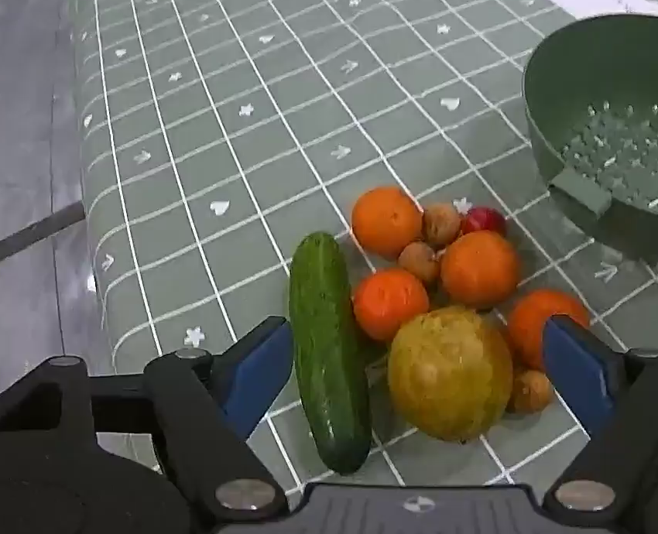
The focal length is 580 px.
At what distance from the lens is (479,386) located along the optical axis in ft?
0.856

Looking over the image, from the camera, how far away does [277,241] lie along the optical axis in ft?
1.297

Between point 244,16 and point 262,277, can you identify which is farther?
point 244,16

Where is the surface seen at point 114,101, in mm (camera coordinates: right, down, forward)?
(-215, -154, 526)

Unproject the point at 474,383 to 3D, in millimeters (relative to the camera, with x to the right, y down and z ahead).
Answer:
(66, 55, 261)

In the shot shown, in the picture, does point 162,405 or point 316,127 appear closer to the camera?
point 162,405

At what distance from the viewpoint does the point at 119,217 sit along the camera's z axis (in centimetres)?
43.6

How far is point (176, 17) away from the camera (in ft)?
1.953

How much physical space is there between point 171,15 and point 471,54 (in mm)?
353

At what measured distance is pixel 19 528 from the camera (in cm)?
5.6

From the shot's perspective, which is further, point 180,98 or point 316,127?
point 180,98

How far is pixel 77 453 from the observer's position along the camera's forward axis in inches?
2.79

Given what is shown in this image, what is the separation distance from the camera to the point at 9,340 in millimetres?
906

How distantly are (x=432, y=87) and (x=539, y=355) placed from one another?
10.10 inches

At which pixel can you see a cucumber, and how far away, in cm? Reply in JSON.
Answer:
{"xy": [327, 354], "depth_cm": 30.6}

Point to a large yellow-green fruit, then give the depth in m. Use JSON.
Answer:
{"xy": [450, 374], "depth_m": 0.263}

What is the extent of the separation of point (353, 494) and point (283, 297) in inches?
12.02

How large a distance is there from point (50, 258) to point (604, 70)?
962 mm

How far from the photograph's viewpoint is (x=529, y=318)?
0.953 ft
